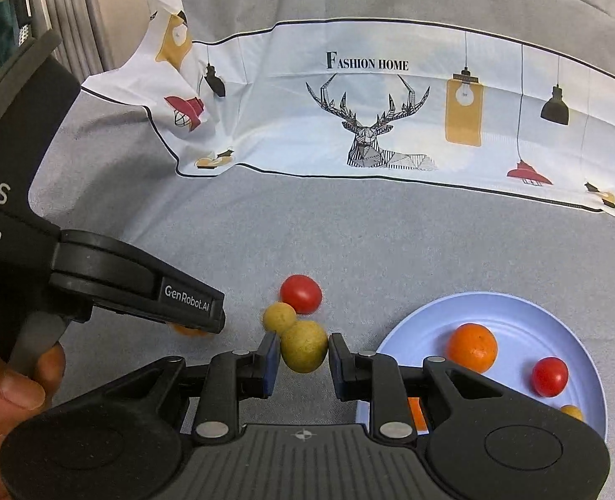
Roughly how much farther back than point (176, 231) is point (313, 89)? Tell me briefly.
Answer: 4.8 in, approximately.
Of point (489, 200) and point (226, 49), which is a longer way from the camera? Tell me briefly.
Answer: Point (226, 49) is the more distant one.
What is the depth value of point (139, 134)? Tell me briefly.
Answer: Its depth is about 13.3 in.
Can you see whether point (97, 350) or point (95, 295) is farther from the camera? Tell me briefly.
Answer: Point (97, 350) is more distant.
